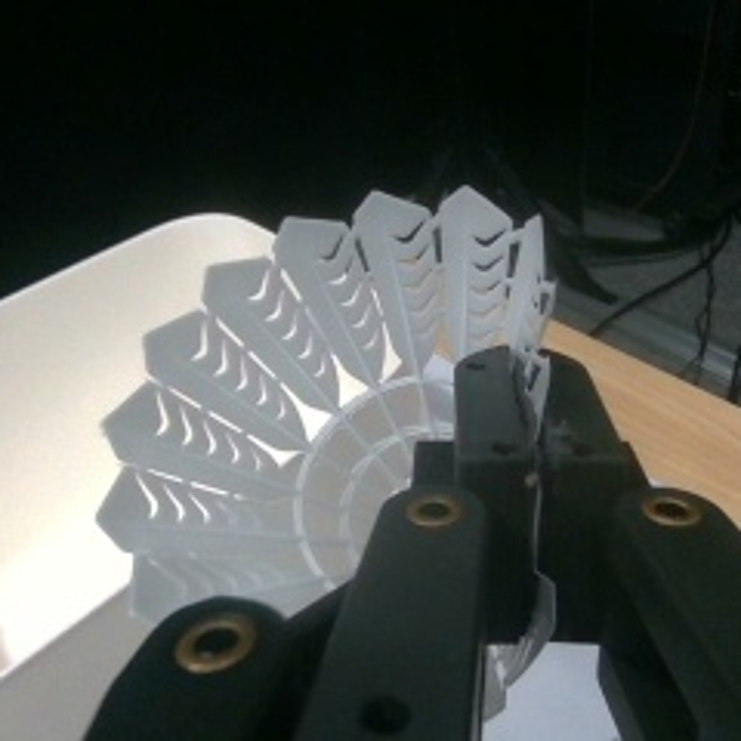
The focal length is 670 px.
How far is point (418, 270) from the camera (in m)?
0.162
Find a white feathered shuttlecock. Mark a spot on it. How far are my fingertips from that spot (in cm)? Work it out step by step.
Where the fingertips would meet: at (499, 408), depth ~ 11.2 cm
White feathered shuttlecock: at (291, 399), depth ~ 16.2 cm
Ahead = object depth - fingertip depth = 16.2 - 11.2 = 5.0 cm
Right of the fingertips ~ -4.6 cm
Down from the fingertips ~ 0.1 cm
Total distance = sqrt(ahead**2 + right**2 + down**2) = sqrt(5.0**2 + (-4.6)**2 + 0.1**2) = 6.8 cm
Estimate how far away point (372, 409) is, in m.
0.164
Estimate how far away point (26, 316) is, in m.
0.316
